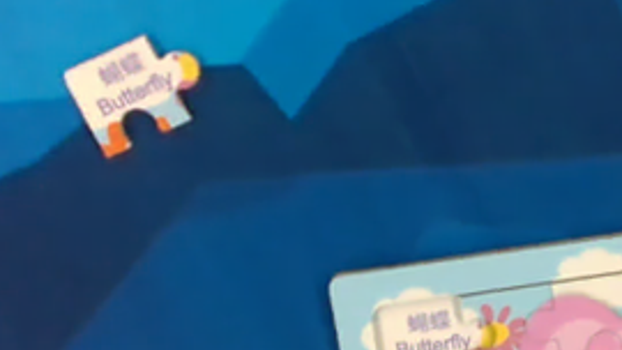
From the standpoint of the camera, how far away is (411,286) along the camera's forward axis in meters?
0.342

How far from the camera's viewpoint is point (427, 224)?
34.0 cm

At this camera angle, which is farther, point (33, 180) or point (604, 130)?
point (33, 180)

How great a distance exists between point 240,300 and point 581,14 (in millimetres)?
146

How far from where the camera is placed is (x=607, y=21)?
32.3 centimetres

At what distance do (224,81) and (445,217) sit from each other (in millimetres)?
83

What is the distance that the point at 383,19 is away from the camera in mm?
332

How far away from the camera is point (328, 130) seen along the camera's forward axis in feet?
1.113

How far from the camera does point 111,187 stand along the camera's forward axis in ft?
1.152

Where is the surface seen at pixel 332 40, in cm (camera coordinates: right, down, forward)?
(0.7, -4.3, 33.5)

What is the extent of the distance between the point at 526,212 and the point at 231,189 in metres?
0.097

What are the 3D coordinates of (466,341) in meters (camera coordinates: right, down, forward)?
(0.051, 0.056, 0.342)

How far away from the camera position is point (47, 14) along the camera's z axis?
34.4cm

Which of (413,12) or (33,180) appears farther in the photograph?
(33,180)

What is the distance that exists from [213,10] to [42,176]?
77mm

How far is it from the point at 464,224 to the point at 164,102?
0.340 feet

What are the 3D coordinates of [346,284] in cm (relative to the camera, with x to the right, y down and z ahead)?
(1.2, 3.6, 34.5)

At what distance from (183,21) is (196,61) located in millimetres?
13

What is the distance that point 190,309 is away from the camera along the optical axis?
35.5cm

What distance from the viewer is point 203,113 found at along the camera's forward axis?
343mm
